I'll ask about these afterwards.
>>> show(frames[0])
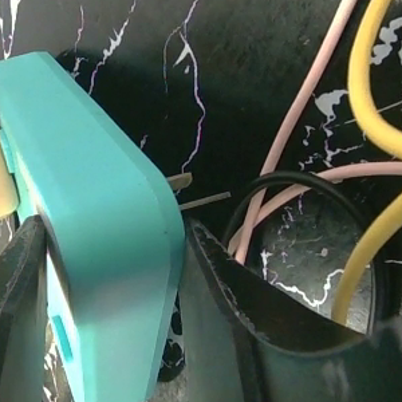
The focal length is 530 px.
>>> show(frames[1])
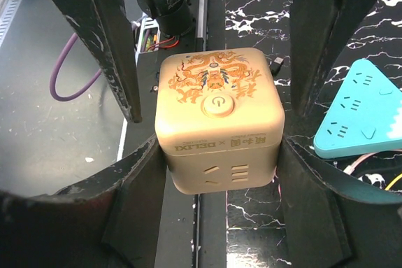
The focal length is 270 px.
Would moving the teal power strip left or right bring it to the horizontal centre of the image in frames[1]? Left
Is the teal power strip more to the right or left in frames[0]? Left
